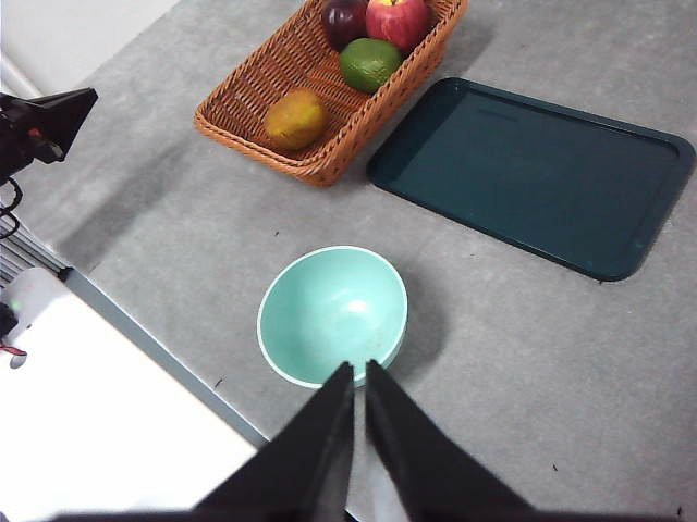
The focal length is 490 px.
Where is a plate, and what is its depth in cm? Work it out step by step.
Pixel: (534, 173)
Edge pixels: (407, 113), (665, 219)
Span in pixels = √((665 − 407)² + (219 − 113)²) = 279 px
Physical span ≈ 27.0 cm
Depth = focal length × physical span ÷ span in pixels = 490 × 27.0 ÷ 279 = 47.4 cm
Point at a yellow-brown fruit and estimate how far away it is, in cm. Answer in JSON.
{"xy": [294, 117], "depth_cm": 50.9}
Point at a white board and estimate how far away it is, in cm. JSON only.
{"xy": [97, 413], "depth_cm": 44.0}
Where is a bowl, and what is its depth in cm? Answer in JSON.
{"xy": [332, 314], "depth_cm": 42.5}
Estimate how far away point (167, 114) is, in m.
0.650
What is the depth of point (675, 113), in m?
0.461
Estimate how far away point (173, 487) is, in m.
0.389
